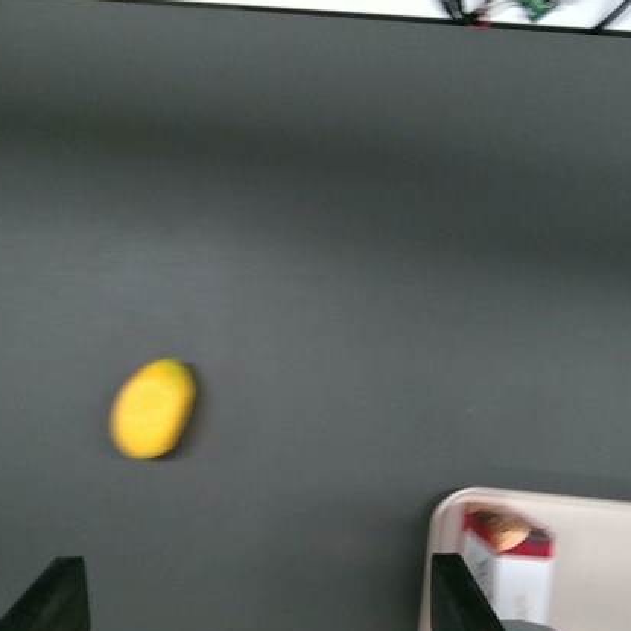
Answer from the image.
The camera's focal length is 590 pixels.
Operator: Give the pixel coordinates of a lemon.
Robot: (152, 408)
